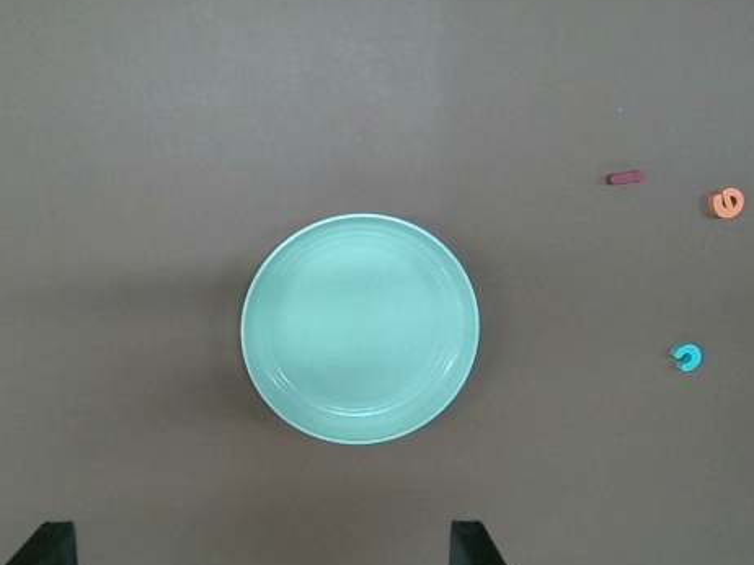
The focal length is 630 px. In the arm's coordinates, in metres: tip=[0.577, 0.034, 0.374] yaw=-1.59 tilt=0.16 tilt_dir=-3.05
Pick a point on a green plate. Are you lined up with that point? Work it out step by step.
Green plate: pixel (359, 329)
Going straight down, the gripper lands at: (284, 265)
Offset right in the image ≈ 0.062 m
Offset up in the image ≈ -0.059 m
Image right, in the arm's axes = (cos(yaw), sin(yaw)) = (cos(-1.59), sin(-1.59)) = (-0.019, -1.000)
Image up, in the arm's axes = (-sin(yaw), cos(yaw)) = (1.000, -0.019)
Move = offset right × image right + offset up × image up = 0.062 × (-0.019, -1.000) + (-0.059) × (1.000, -0.019) = (-0.060, -0.061) m
Target = tip + move = (0.577, 0.034) + (-0.060, -0.061) = (0.517, -0.027) m
Length of the move = √((-0.060)² + (-0.061)²) = 0.086 m
Lined up (within 0.02 m)? 0.086 ≥ 0.02, so no
